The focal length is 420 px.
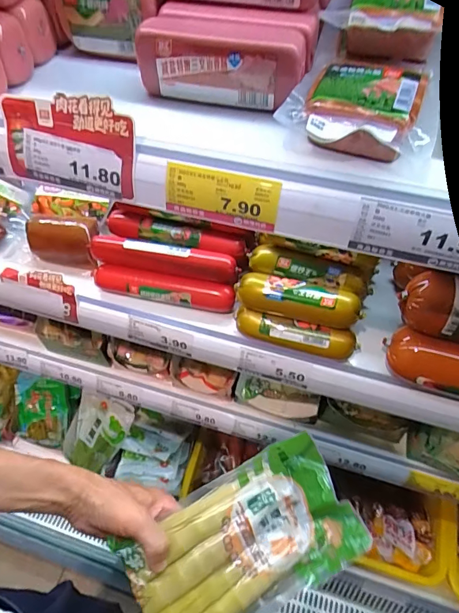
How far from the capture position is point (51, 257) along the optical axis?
0.58 meters

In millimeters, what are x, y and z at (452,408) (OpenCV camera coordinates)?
(248, 113, 468)

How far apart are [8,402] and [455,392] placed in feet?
3.09

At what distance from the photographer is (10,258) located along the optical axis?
583 millimetres

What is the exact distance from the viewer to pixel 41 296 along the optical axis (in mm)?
564

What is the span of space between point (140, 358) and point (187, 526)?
0.34 metres

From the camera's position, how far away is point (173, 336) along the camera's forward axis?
53.3 cm

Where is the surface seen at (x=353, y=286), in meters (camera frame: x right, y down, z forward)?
(0.139, -0.022, 0.473)

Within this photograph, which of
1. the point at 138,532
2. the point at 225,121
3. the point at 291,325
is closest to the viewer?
the point at 225,121

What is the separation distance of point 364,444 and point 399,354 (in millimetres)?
289

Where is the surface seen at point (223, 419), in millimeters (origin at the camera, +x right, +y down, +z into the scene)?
(-10, 193, 718)

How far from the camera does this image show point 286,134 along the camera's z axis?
0.33m

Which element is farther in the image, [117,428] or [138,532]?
[117,428]

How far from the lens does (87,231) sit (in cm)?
56.0

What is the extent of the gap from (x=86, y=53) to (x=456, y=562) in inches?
39.41

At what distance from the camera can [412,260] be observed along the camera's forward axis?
0.31 meters

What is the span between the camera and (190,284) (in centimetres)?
52.3

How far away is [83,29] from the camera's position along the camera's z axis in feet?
1.25

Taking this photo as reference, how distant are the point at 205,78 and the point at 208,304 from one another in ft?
0.86

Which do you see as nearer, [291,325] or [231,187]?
[231,187]

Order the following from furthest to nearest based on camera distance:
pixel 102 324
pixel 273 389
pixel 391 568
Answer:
pixel 391 568 > pixel 273 389 > pixel 102 324

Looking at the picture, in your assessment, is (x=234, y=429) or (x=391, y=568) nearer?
(x=234, y=429)

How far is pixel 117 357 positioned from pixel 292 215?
1.648 ft
